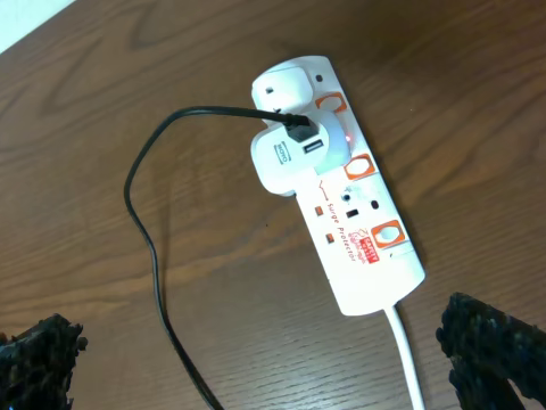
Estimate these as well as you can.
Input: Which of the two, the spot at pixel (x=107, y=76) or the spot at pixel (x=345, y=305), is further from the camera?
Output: The spot at pixel (x=107, y=76)
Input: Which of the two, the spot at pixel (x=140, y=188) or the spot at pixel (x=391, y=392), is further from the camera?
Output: The spot at pixel (x=140, y=188)
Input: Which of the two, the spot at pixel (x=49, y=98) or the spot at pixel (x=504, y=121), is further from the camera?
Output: The spot at pixel (x=49, y=98)
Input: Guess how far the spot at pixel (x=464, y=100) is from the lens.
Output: About 29.3 cm
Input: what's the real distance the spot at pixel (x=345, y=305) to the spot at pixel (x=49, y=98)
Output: About 39.6 cm
